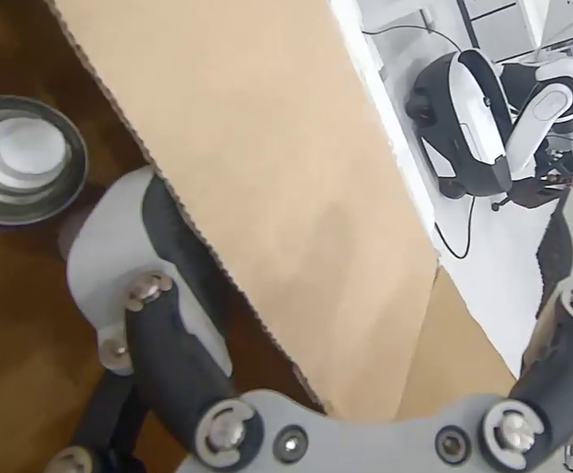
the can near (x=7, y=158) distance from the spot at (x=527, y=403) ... 16.1 cm.
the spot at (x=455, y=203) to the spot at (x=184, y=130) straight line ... 212.1 cm.
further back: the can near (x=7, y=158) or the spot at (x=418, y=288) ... The spot at (x=418, y=288).
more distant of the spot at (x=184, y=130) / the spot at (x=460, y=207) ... The spot at (x=460, y=207).
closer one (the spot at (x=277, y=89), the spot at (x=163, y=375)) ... The spot at (x=163, y=375).
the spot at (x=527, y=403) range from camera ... 6.3 cm.
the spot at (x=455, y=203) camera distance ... 199.9 cm.
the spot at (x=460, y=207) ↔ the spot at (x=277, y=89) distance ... 213.8 cm.
